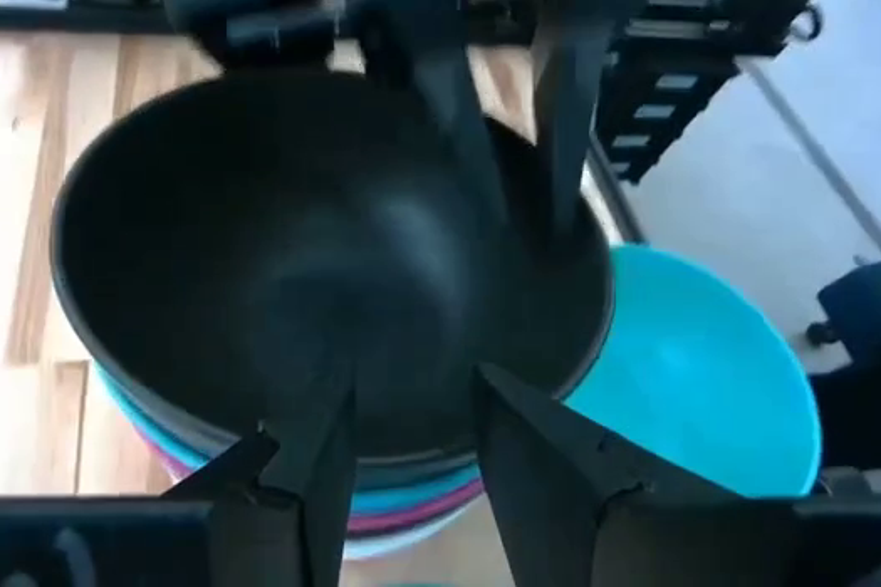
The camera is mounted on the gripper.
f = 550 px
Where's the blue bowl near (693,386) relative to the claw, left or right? right
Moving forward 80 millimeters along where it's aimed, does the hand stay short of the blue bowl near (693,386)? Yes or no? yes
